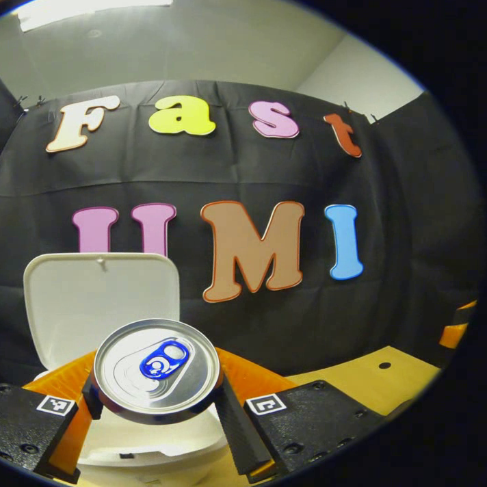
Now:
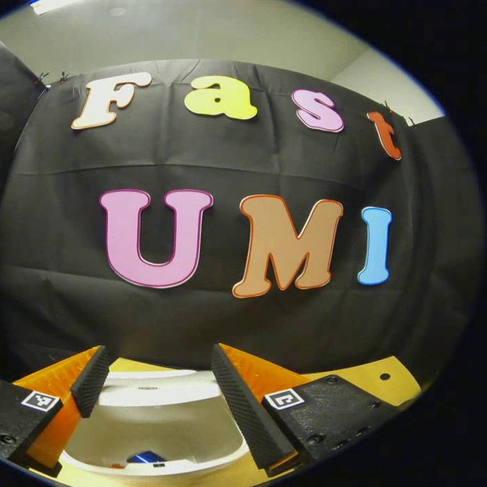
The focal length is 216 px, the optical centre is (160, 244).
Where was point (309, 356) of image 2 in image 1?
[296, 354]
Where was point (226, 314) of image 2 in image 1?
[201, 319]
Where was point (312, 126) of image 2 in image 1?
[268, 135]
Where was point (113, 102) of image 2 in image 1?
[84, 125]
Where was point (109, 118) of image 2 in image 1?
[80, 141]
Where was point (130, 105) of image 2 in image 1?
[100, 128]
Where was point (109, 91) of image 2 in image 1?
[81, 115]
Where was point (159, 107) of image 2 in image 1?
[126, 128]
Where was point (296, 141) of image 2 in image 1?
[253, 150]
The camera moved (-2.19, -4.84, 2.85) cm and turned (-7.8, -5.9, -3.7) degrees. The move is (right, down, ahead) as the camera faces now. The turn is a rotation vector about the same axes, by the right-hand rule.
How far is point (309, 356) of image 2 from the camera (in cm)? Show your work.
In image 1: (296, 354)
Lens distortion: too large to triangulate
Depth by eye ~ 52.8 cm
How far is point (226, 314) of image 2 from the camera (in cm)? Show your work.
In image 1: (201, 319)
Lens distortion: too large to triangulate
Depth by eye ~ 56.8 cm
